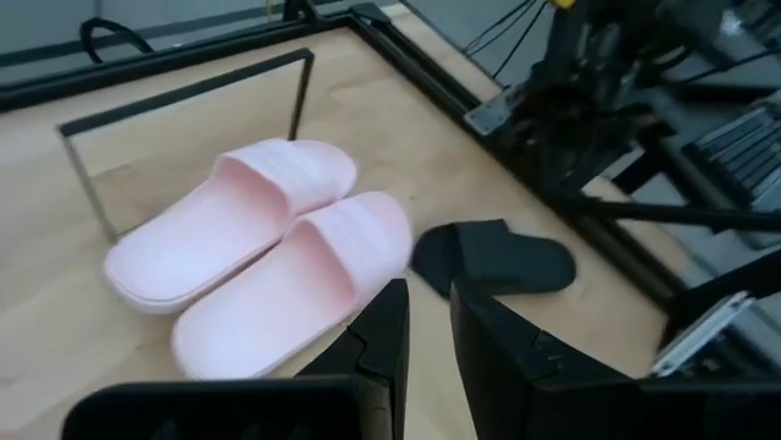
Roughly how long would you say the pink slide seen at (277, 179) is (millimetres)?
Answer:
About 240 mm.
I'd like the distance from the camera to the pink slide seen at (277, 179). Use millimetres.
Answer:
About 352 mm.
